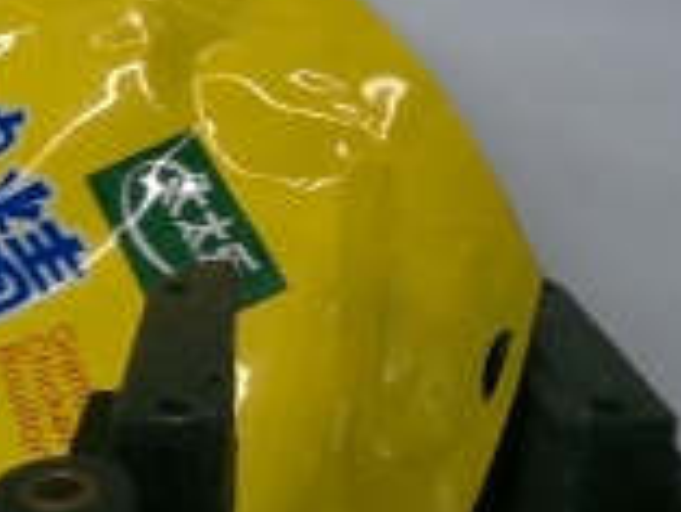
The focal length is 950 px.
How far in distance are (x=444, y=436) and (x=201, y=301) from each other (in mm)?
27

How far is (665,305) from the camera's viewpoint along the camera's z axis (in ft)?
0.44

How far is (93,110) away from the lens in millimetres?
146

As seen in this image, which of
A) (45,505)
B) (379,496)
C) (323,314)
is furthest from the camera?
(323,314)

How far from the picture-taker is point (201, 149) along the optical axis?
0.473 feet

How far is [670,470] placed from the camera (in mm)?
73

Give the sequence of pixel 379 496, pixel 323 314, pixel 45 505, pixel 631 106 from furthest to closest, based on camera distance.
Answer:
pixel 631 106 → pixel 323 314 → pixel 379 496 → pixel 45 505

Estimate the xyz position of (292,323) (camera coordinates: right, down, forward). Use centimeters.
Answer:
(-0.7, 0.9, 12.9)

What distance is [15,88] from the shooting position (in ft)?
0.49

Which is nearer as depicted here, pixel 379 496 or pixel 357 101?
pixel 379 496

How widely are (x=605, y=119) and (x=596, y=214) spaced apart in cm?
1.7

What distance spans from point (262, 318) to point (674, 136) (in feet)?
0.23

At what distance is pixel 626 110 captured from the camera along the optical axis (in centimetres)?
15.0

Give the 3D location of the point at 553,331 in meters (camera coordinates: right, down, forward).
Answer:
(0.019, 0.007, 0.086)

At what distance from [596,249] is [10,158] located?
8.9cm

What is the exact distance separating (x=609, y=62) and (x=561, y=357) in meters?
0.09

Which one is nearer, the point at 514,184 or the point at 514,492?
the point at 514,492

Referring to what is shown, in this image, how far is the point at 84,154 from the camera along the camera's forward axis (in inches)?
5.67

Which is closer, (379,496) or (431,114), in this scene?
(379,496)

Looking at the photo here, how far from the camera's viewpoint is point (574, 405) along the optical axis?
0.07m

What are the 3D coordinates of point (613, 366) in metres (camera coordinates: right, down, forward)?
(0.022, 0.009, 0.079)

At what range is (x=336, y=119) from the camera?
0.468ft
